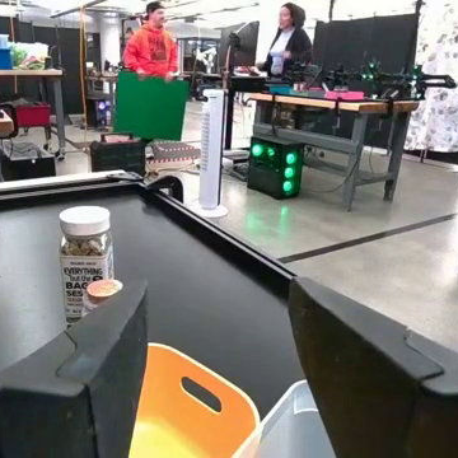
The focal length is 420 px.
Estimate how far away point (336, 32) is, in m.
4.033
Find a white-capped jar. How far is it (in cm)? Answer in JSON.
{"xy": [84, 261], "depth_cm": 38.0}
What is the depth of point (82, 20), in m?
5.033
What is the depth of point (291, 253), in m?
2.743
